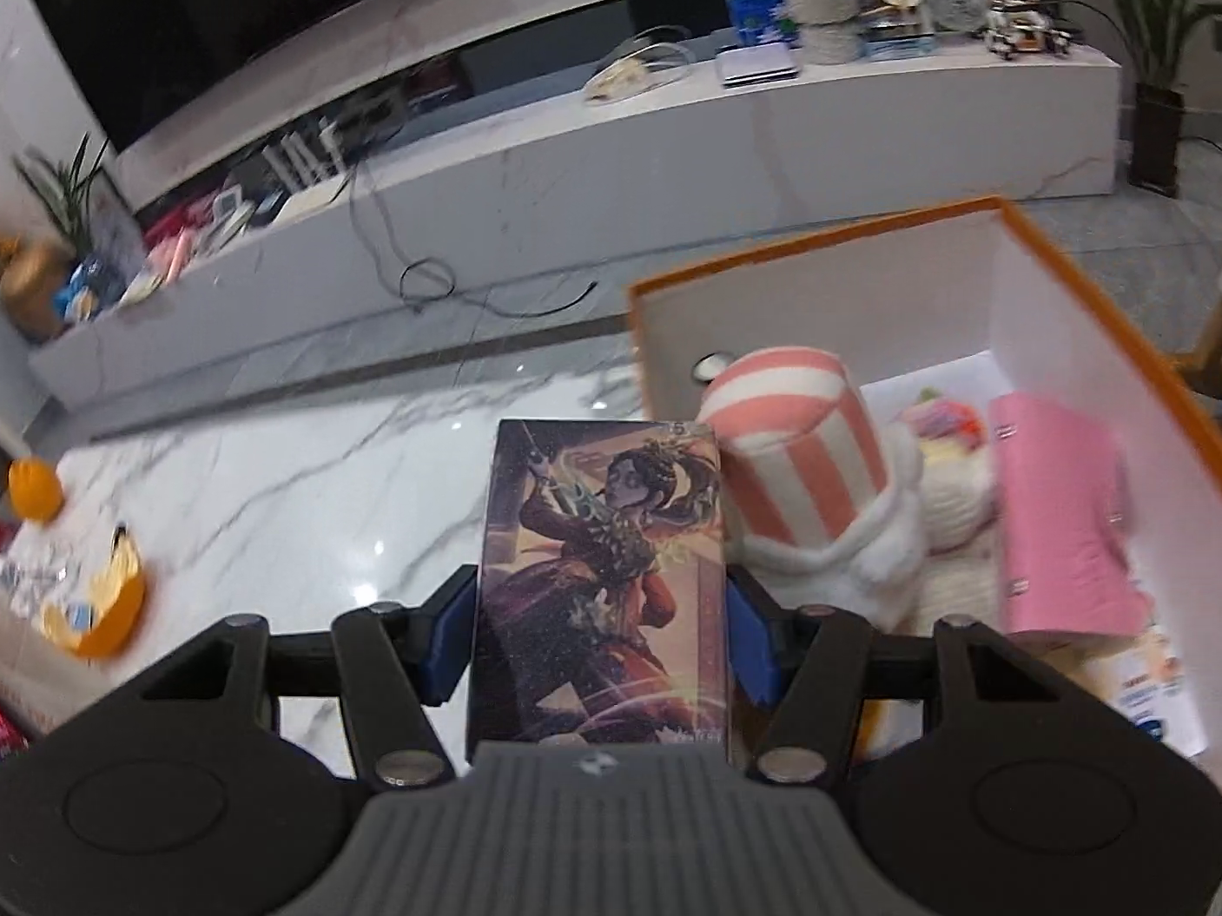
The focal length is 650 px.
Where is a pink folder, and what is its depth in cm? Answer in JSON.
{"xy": [1058, 517], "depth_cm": 21.3}
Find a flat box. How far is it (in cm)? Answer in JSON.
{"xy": [606, 587], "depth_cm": 13.2}
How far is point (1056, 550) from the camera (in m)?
0.207
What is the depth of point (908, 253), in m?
0.314
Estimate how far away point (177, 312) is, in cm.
155.9
